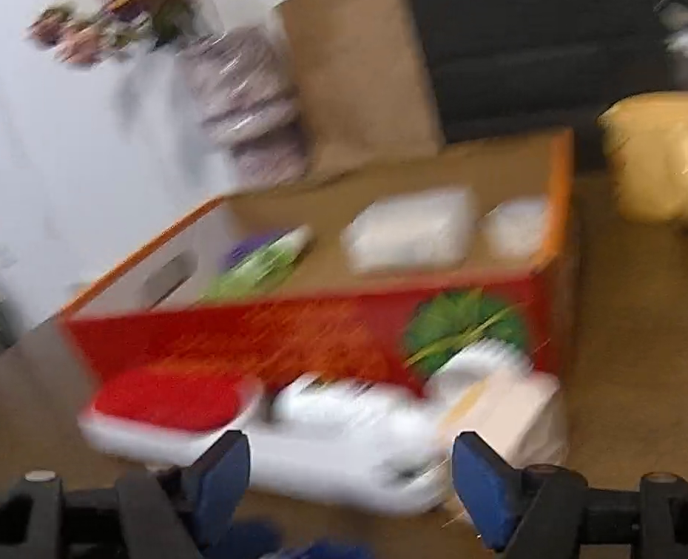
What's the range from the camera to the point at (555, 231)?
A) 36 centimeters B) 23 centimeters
B) 23 centimeters
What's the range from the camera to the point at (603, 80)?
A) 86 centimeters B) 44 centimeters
B) 44 centimeters
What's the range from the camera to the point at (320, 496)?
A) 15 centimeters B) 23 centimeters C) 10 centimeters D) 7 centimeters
B) 23 centimeters
